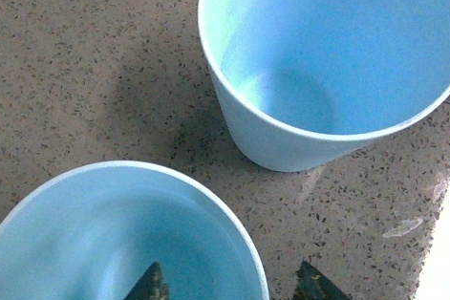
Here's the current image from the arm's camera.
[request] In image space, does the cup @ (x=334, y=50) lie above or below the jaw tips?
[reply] above
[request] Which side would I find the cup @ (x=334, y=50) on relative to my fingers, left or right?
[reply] right
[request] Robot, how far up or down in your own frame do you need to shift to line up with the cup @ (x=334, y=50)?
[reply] up 4 cm
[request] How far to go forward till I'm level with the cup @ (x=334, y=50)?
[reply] 10 cm
